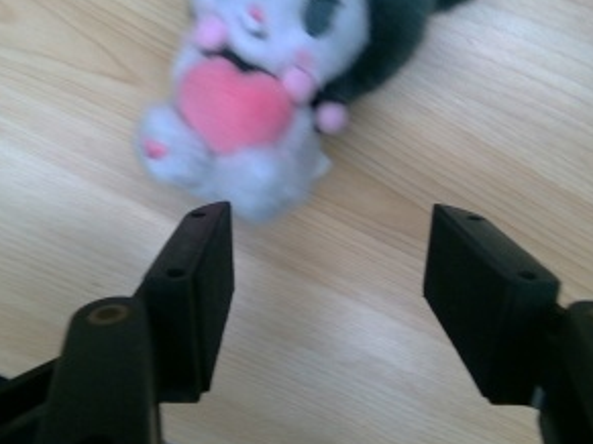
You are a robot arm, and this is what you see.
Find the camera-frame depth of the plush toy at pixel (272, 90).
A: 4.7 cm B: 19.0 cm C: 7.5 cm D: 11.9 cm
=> D
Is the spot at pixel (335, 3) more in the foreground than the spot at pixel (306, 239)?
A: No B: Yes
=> B
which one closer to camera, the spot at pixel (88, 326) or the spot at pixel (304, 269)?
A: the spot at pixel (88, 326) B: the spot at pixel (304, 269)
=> A
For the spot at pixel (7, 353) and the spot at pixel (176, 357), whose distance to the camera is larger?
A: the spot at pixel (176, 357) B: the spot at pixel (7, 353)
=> B
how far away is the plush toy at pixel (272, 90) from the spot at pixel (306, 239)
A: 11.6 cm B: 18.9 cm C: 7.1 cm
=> C
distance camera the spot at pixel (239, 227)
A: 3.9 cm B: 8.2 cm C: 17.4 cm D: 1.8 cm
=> C
